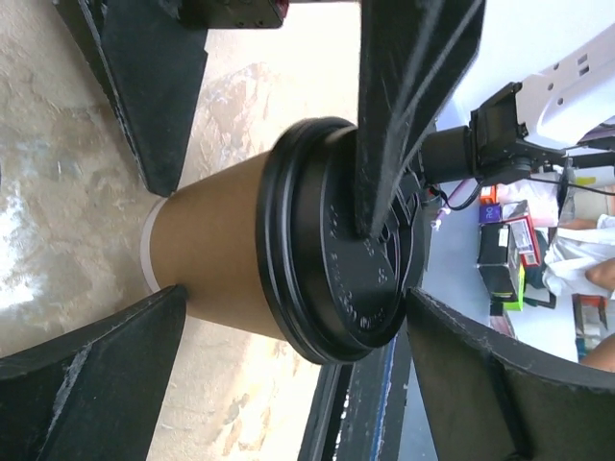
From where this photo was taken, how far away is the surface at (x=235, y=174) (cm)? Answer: 13.5cm
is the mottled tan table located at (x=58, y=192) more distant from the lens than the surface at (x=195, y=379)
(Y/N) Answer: N
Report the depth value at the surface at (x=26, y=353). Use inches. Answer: 3.2in
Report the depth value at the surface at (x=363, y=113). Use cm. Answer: 10.0cm
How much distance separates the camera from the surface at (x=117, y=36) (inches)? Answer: 4.9in
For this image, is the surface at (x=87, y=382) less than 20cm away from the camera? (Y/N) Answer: Y
